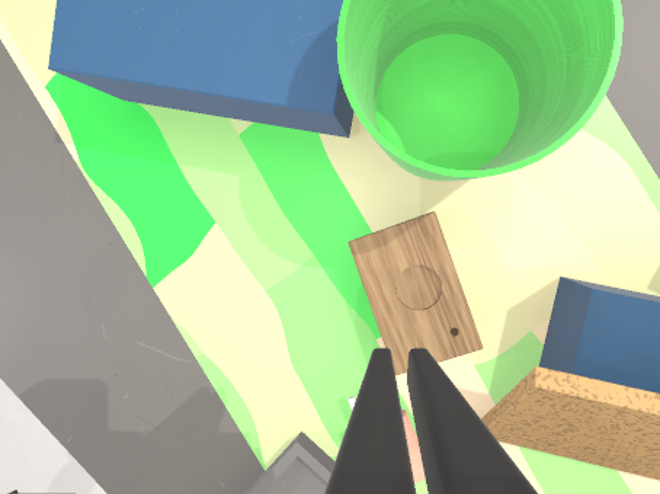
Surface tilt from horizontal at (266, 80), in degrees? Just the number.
0
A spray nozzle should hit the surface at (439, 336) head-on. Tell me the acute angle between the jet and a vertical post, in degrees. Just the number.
0
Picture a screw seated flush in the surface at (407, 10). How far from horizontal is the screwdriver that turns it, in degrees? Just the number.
4
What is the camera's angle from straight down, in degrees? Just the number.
9
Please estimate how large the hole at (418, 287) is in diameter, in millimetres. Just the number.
23
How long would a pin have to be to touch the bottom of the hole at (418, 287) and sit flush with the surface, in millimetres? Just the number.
3
